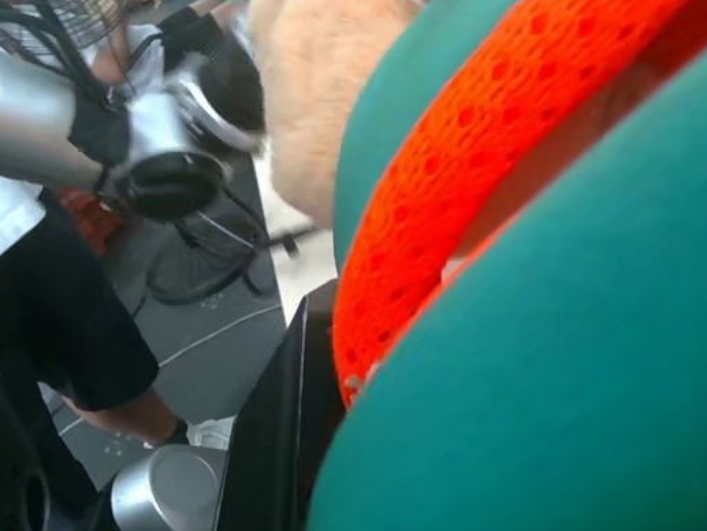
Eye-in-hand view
distance from camera to pixel (389,396) - 6cm
estimated depth of pixel (208,479) - 44cm
pixel (596,429) depth value - 5cm
range offset pixel (171,155) behind pixel (698,340) - 26cm
pixel (148,465) camera distance - 43cm
camera range to pixel (74,141) - 30cm
